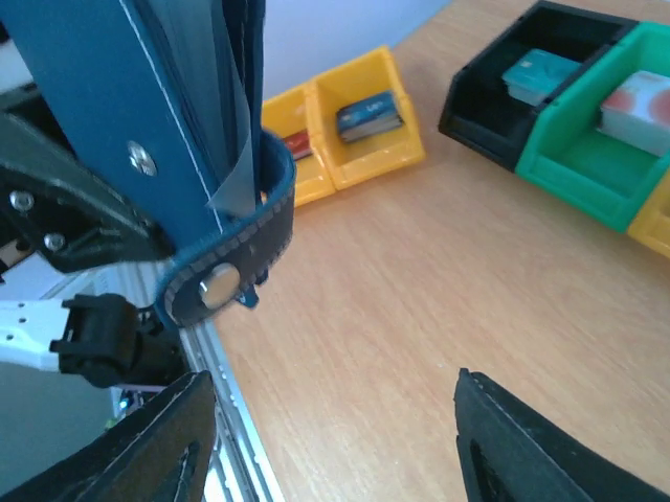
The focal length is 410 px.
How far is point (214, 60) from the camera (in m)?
0.079
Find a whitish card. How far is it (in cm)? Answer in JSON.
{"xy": [639, 108], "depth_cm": 39.7}
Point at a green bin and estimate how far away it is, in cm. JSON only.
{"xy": [571, 173], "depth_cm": 39.0}
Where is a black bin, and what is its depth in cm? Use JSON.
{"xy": [476, 110], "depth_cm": 51.6}
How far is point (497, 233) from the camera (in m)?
0.440
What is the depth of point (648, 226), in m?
0.343
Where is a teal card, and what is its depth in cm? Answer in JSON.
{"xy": [537, 73], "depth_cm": 48.4}
